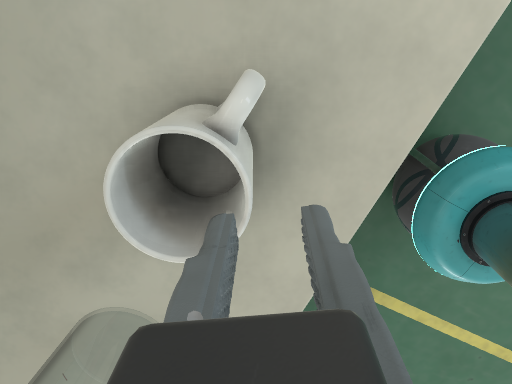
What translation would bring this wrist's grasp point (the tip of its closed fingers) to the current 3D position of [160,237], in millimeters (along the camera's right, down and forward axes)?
(-64, 12, 57)

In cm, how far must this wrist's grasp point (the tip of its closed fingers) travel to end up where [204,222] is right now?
9.3

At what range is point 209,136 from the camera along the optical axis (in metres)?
0.186

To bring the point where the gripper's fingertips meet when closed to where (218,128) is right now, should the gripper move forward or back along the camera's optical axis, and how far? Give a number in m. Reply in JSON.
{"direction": "forward", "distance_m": 0.027}

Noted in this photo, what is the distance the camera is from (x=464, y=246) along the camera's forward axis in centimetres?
86.7

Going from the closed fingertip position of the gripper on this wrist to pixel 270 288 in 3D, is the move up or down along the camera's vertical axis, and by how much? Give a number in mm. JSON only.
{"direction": "down", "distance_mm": 71}

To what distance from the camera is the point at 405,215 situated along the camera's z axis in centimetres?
104.1

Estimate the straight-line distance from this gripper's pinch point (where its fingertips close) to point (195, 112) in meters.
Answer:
0.099

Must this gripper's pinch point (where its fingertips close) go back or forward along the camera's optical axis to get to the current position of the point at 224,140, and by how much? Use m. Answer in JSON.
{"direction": "forward", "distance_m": 0.026}

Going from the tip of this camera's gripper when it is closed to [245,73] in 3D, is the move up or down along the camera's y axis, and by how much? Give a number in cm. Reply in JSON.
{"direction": "up", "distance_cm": 8.0}

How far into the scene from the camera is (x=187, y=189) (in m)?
0.291

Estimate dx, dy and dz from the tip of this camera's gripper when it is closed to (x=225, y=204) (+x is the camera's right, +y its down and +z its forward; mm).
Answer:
(-28, -6, 98)

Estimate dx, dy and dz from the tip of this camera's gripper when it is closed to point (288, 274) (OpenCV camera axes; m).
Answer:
(0.023, 0.057, 0.158)

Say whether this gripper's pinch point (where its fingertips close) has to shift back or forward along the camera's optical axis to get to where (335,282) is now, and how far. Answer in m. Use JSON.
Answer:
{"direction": "back", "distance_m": 0.062}

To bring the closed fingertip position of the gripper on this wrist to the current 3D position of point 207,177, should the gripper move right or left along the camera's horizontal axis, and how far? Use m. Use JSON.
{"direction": "left", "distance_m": 0.044}

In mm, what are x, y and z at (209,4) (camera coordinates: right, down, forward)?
(-31, -127, 250)

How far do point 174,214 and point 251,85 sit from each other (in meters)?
0.108

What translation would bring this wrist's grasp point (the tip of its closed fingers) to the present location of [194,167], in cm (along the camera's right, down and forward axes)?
(-5.3, -3.4, 11.6)

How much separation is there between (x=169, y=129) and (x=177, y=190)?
10.9 cm

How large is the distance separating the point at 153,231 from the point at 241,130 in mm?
89
